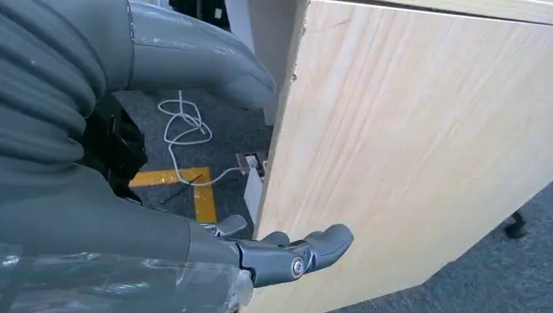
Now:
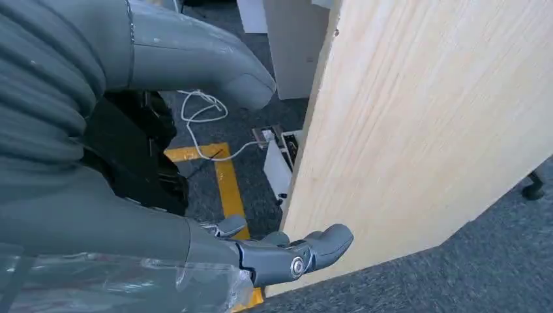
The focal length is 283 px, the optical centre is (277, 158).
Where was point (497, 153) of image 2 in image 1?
[475, 197]
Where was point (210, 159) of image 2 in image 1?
[190, 184]
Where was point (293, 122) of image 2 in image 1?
hidden
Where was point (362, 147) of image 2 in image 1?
[331, 189]
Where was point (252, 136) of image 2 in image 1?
[235, 162]
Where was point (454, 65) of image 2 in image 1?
[424, 112]
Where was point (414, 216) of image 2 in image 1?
[392, 257]
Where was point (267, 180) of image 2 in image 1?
[246, 208]
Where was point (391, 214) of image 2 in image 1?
[367, 255]
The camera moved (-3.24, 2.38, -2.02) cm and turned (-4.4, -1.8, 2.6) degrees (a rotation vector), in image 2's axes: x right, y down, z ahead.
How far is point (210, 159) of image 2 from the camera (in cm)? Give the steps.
Same point in image 1: (190, 184)
Lens distortion: small
With the camera's turn undone = (190, 184) rotated by (4.4, 1.8, -2.6) degrees = (201, 166)
Disparity in x = 201 - 210 = -9 px, too small to triangulate
Depth by eye ≈ 103.3 cm
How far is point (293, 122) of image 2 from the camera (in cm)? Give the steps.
Same point in image 1: hidden, so can't triangulate
Depth by eye ≈ 124.2 cm
